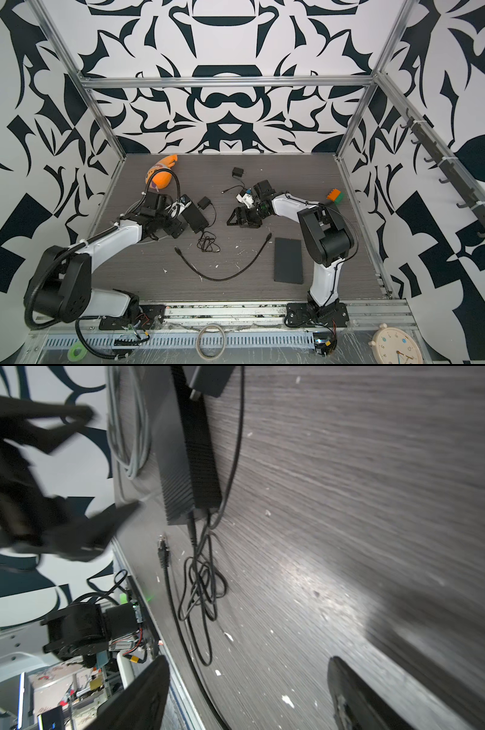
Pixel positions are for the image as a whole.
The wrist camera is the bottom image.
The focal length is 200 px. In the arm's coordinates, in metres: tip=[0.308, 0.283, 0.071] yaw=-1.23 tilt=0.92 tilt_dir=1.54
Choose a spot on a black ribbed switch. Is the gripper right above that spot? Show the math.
Black ribbed switch: pixel (196, 460)
Where the gripper would land: (311, 626)
Gap right in the image ≈ -0.098 m
Gap up in the image ≈ 0.105 m
Image right, in the arm's axes = (cos(yaw), sin(yaw)) = (cos(-1.23), sin(-1.23)) = (0.334, -0.942)
Image up, in the arm's axes = (-sin(yaw), cos(yaw)) = (0.942, 0.334)
Move = gap right × image right + gap up × image up = -0.098 × (0.334, -0.942) + 0.105 × (0.942, 0.334) = (0.066, 0.127) m
New position = tip + move = (0.308, 0.283) + (0.066, 0.127) = (0.374, 0.410) m
Length of the move = √(0.066² + 0.127²) = 0.143 m
Lined up (within 0.02 m)? 0.143 ≥ 0.02, so no
